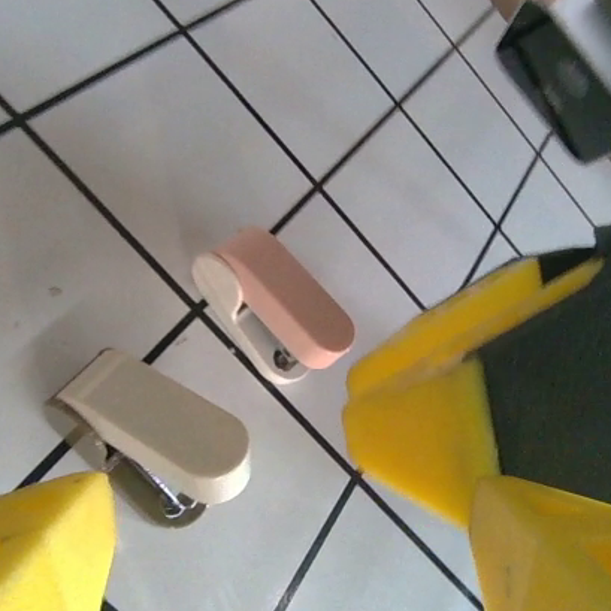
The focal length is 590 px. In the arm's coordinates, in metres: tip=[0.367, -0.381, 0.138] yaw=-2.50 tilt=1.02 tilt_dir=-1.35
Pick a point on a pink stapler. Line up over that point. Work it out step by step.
Pink stapler: pixel (275, 311)
Where the gripper would land: (77, 530)
Error right in the picture ≈ 0.054 m
Error up in the picture ≈ 0.077 m
Picture right, in the arm's axes = (cos(yaw), sin(yaw)) = (cos(-2.50), sin(-2.50)) = (-0.801, -0.598)
Picture up, in the arm's axes = (-sin(yaw), cos(yaw)) = (0.598, -0.801)
Move = error right × picture right + error up × picture up = 0.054 × (-0.801, -0.598) + 0.077 × (0.598, -0.801) = (0.003, -0.094) m
Goal = tip + move = (0.367, -0.381) + (0.003, -0.094) = (0.370, -0.475) m
Length of the move = √(0.003² + (-0.094)²) = 0.094 m
Lined up before the move (within 0.02 m)? 0.094 ≥ 0.02, so no
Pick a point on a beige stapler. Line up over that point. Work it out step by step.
Beige stapler: pixel (175, 450)
Where the gripper would land: (77, 530)
Error right in the picture ≈ 0.013 m
Error up in the picture ≈ 0.021 m
Picture right, in the arm's axes = (cos(yaw), sin(yaw)) = (cos(-2.50), sin(-2.50)) = (-0.801, -0.598)
Picture up, in the arm's axes = (-sin(yaw), cos(yaw)) = (0.598, -0.801)
Move = error right × picture right + error up × picture up = 0.013 × (-0.801, -0.598) + 0.021 × (0.598, -0.801) = (0.002, -0.025) m
Goal = tip + move = (0.367, -0.381) + (0.002, -0.025) = (0.369, -0.406) m
Length of the move = √(0.002² + (-0.025)²) = 0.025 m
Lined up before the move (within 0.02 m)? 0.025 ≥ 0.02, so no
